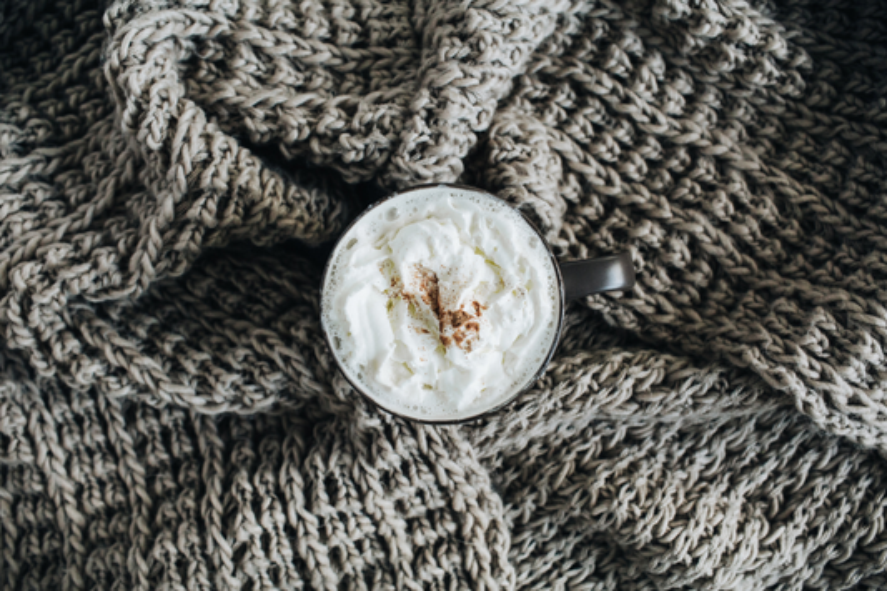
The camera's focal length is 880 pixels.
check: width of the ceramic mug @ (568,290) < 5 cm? no
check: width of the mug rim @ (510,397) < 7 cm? no
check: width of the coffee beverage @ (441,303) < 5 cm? no
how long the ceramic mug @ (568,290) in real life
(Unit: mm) 120 mm
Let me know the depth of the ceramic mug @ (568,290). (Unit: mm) 334 mm
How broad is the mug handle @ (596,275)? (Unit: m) 0.012 m
